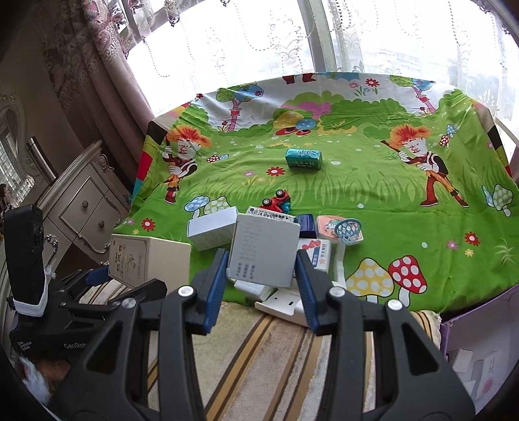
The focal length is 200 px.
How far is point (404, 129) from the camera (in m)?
0.39
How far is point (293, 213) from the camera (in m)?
0.32
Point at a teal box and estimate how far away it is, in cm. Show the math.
Position in the image: (298, 158)
Endpoints: (285, 157), (322, 160)
Span in the image = sqrt((322 - 285)^2 + (160 - 157)^2) = 37 px
Real span: about 7.3 cm
Distance from the camera = focal length * real span / span in the image = 200 * 7.3 / 37 = 39.5 cm
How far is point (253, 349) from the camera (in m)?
0.13
